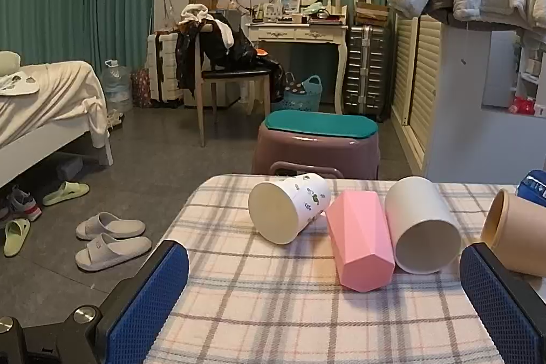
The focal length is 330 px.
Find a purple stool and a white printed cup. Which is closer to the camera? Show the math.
Purple stool: at (316, 145), depth: about 82.1 cm
White printed cup: at (288, 214), depth: about 34.3 cm
Depths: 34.3 < 82.1
Answer: white printed cup
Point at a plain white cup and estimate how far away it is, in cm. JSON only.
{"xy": [421, 231], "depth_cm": 30.2}
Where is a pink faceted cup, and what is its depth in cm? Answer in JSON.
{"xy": [361, 247], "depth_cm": 28.6}
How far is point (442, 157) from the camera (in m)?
1.354
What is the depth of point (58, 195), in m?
1.204
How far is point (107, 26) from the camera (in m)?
2.820
